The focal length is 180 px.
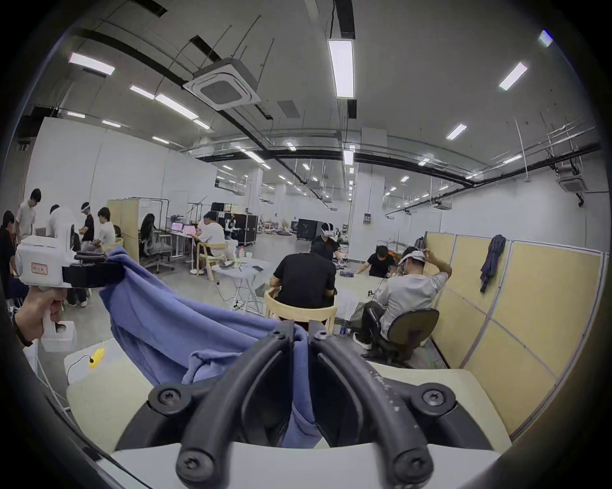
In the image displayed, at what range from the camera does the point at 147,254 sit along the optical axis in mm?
2583

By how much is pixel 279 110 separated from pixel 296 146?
1539 mm

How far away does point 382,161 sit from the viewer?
5199 millimetres

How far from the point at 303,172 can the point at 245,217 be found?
3.319m

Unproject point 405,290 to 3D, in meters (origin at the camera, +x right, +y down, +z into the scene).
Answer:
(0.743, 0.341, 1.204)

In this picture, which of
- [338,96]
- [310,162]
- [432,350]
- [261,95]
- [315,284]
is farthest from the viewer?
[310,162]

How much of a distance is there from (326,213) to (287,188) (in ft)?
7.078

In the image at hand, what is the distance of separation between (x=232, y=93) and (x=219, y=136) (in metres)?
5.836

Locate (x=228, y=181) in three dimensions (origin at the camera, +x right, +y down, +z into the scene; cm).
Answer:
(-347.7, -282.9, 724.6)

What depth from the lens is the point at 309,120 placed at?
5675 mm

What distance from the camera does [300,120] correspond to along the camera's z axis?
5793mm

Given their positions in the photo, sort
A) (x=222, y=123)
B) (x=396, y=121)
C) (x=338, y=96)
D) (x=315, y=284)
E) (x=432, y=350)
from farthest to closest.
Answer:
(x=222, y=123) > (x=396, y=121) > (x=338, y=96) > (x=432, y=350) > (x=315, y=284)

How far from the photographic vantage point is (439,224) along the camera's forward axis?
254.7 cm

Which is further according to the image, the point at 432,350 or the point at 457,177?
the point at 457,177

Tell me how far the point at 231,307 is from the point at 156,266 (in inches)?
87.05

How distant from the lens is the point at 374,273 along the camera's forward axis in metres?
3.080

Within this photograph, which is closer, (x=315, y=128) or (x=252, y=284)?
(x=252, y=284)

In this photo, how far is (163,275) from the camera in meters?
2.665

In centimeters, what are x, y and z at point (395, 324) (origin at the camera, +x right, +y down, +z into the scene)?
(64.1, 57.4, 112.1)

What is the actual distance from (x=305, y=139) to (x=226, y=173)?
378.4 centimetres

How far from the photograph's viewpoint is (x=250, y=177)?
24.671 ft

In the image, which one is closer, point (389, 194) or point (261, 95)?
point (261, 95)

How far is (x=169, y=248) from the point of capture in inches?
118.76
